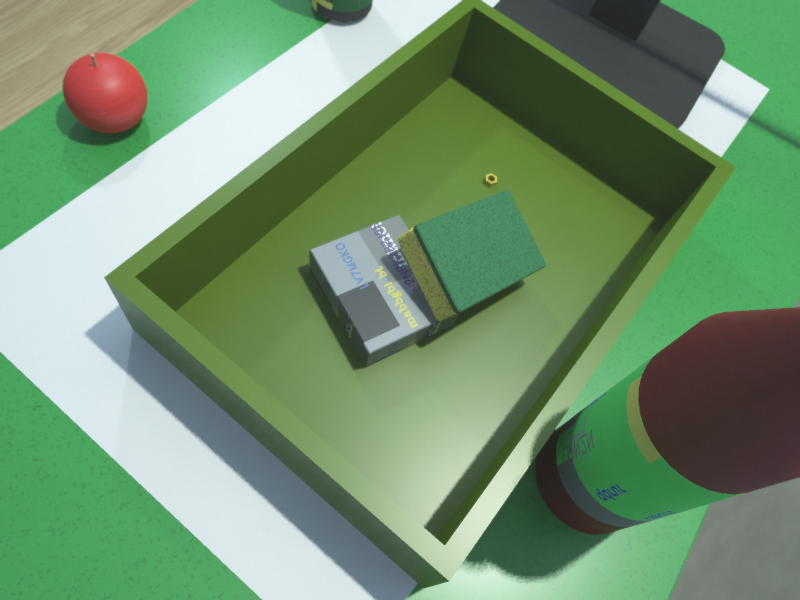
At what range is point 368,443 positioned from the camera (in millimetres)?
425

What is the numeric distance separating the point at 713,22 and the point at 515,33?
0.311 meters

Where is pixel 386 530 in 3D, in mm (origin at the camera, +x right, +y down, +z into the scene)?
(-7, 125, 343)

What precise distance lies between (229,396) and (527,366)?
217 mm

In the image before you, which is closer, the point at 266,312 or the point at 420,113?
the point at 266,312

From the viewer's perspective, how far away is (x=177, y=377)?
1.410 ft

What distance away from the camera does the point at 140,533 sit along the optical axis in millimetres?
384

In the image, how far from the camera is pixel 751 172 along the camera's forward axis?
0.598 meters

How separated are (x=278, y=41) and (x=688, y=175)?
379mm

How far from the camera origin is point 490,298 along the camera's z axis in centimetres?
49.0

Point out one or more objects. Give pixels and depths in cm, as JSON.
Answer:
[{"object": "box", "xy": [375, 291], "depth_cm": 44.7}]

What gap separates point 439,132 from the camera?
559mm

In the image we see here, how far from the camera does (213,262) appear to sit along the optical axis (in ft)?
1.466

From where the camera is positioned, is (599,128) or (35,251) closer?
(35,251)

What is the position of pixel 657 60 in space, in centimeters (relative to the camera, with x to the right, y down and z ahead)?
(25.8, -24.0, 63.5)

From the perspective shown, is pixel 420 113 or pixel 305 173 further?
pixel 420 113

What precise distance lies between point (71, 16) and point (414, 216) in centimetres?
153.9

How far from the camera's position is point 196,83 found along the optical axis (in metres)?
0.549
